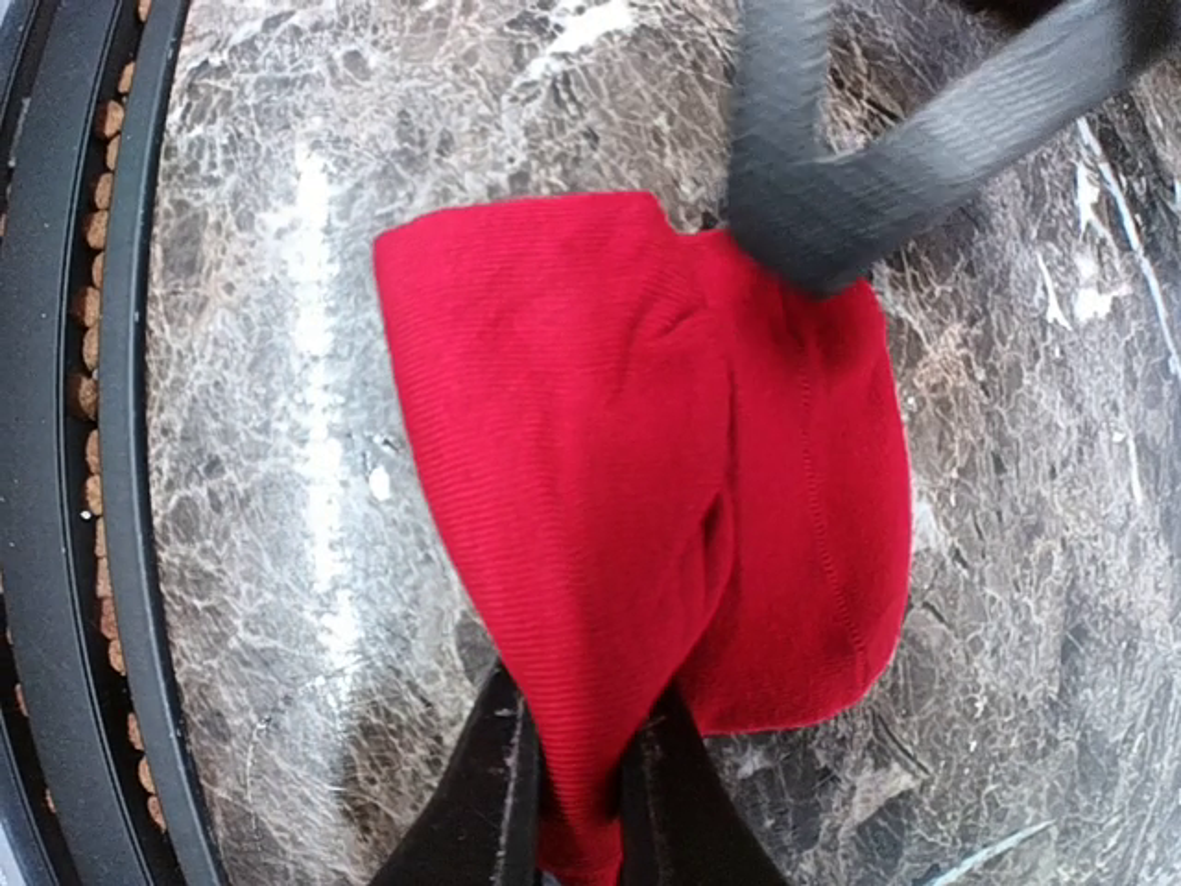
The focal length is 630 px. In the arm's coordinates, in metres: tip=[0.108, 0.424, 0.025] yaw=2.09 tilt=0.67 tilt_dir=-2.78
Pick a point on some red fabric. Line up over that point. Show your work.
Red fabric: pixel (657, 442)
Going straight down, the gripper lands at: (580, 669)
Error right in the picture ≈ 0.009 m
Error up in the picture ≈ 0.030 m
Picture right, in the arm's axes = (cos(yaw), sin(yaw)) = (cos(2.09), sin(2.09)) = (-0.496, 0.868)
Picture up, in the arm's axes = (-sin(yaw), cos(yaw)) = (-0.868, -0.496)
Move = error right · picture right + error up · picture up = 0.009 · (-0.496, 0.868) + 0.030 · (-0.868, -0.496) = (-0.031, -0.007) m
Goal = tip + move = (0.108, 0.424) + (-0.031, -0.007) = (0.077, 0.417) m
Length of the move = √((-0.031)² + (-0.007)²) = 0.032 m
Already lined up (within 0.02 m)? 0.032 ≥ 0.02, so no
